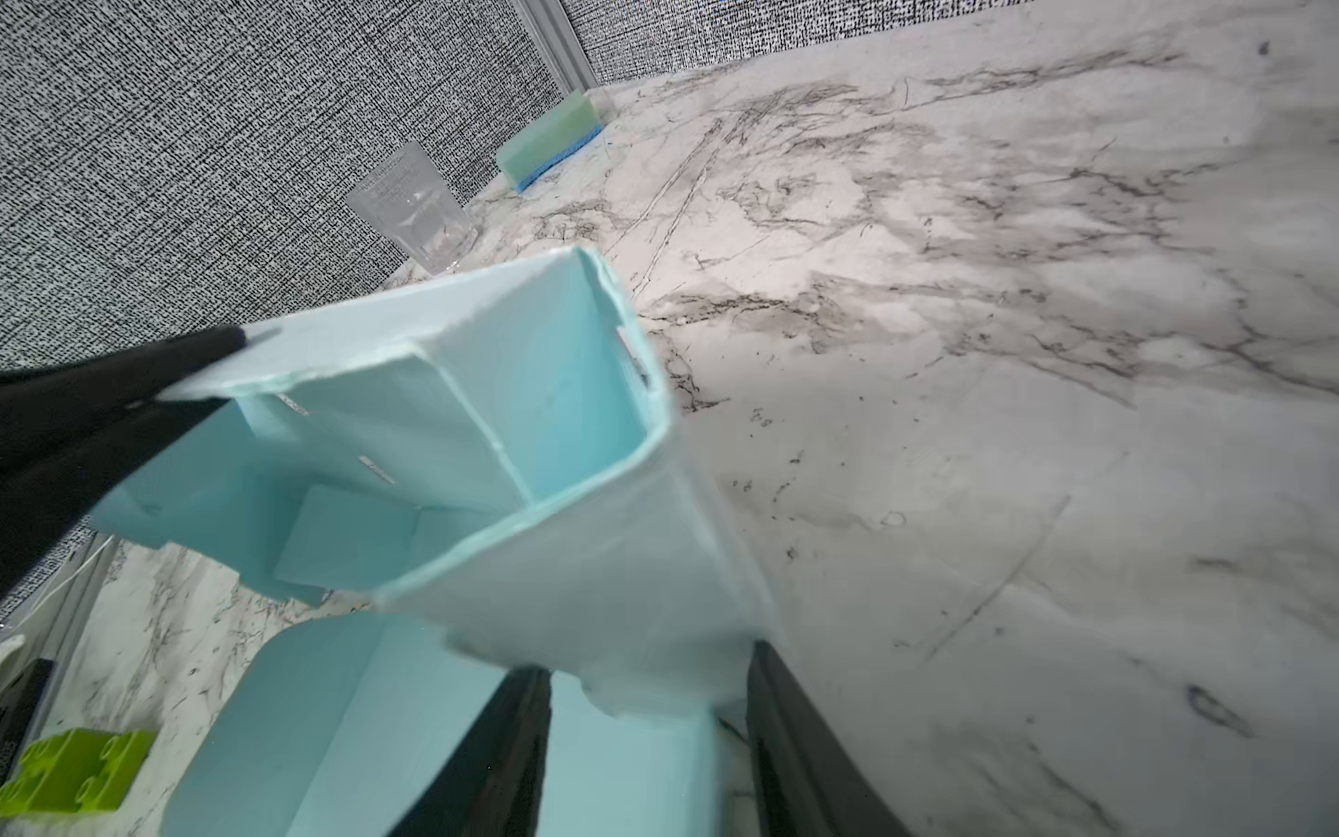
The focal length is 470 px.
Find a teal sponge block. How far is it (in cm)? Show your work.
Position in the image: (569, 126)
Edges: (504, 173), (593, 107)
Size in the image = √((593 - 504)² + (173 - 107)²) = 111 px
Actual size ≈ 11.1 cm
Distance = focal length · actual size / size in the image = 470 · 11.1 / 111 = 47.0 cm
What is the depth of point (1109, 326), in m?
0.14
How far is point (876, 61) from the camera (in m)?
0.29
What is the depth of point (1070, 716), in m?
0.10
